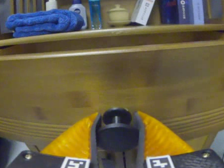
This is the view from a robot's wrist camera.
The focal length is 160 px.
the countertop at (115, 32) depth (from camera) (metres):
0.276
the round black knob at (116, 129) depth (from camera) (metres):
0.124
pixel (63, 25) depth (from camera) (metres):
0.316
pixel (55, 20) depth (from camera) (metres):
0.310
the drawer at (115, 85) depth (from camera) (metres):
0.146
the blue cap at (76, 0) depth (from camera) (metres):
0.485
